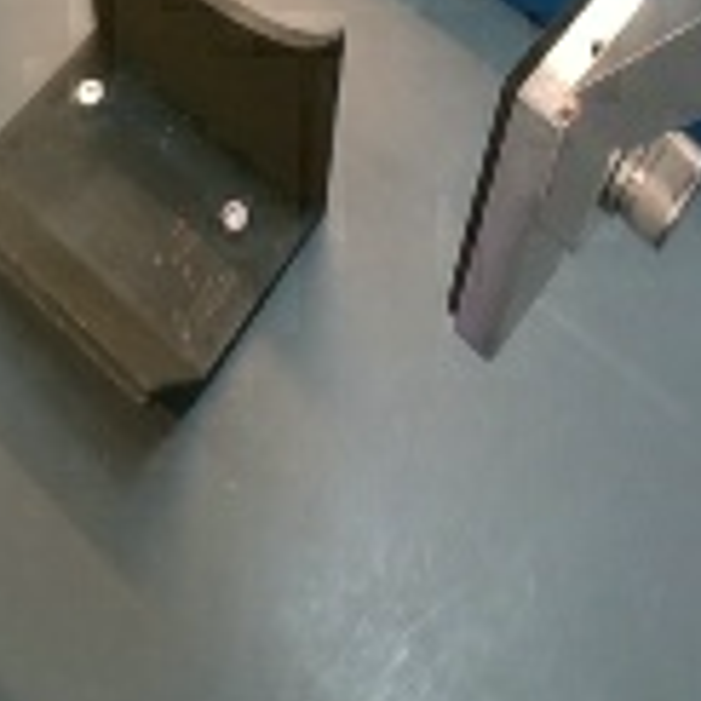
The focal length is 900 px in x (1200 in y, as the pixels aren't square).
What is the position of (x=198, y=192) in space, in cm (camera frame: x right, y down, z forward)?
(-6.0, -4.6, 34.4)

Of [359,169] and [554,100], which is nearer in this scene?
[554,100]

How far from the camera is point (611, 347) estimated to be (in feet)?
1.14

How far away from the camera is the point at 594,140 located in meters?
0.11

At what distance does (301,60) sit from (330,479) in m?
0.11

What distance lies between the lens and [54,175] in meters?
0.34

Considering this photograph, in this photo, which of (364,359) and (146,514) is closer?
(146,514)

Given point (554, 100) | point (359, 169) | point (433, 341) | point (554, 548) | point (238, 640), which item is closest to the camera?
point (554, 100)

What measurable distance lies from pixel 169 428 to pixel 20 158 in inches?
4.20

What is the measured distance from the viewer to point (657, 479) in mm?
327

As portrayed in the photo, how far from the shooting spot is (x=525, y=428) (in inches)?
12.98

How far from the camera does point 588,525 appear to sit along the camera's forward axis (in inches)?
12.51

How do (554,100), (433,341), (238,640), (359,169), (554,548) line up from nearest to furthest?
(554,100) → (238,640) → (554,548) → (433,341) → (359,169)

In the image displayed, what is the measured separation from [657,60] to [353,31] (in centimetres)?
31.0

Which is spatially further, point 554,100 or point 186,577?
point 186,577

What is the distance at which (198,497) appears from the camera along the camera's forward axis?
30.5cm

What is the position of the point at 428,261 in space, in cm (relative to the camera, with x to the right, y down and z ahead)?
(2.9, -2.6, 35.2)

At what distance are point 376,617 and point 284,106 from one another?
13.7cm

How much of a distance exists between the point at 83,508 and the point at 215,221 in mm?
96

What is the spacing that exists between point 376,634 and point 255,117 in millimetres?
146

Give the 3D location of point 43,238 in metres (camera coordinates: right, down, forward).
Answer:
(-0.114, -0.031, 0.320)

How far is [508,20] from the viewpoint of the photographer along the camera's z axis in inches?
16.05

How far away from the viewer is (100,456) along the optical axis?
1.004ft
